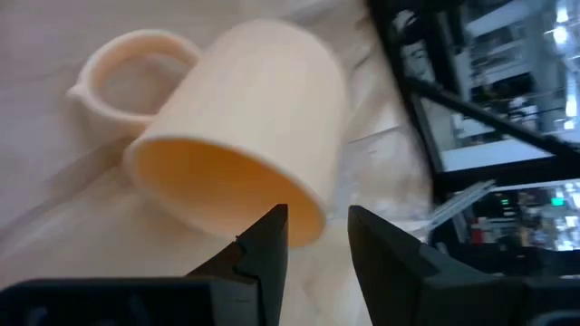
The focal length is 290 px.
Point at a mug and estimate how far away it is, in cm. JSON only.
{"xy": [258, 108], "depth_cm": 10.6}
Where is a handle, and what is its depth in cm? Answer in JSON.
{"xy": [143, 41], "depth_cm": 14.1}
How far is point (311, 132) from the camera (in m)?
0.115
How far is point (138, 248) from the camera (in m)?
0.133
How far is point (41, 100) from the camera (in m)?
0.114
